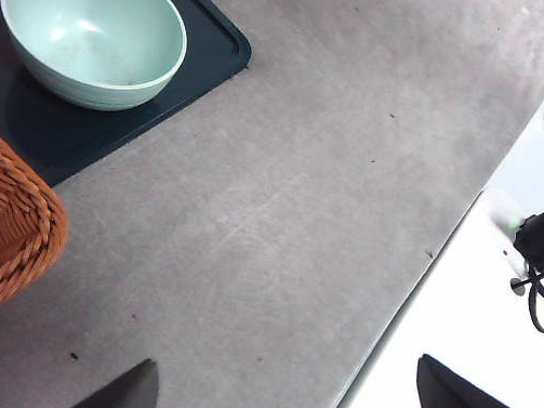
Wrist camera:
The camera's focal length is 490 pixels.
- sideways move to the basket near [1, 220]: left: 16.7 cm
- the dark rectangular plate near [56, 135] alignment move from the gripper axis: left: 16.7 cm, then up: 2.6 cm
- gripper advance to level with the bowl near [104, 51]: 32.3 cm
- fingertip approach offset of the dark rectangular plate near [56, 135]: 25.4 cm
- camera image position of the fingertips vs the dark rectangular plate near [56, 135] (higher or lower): lower
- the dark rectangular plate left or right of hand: left
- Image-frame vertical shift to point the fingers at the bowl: up
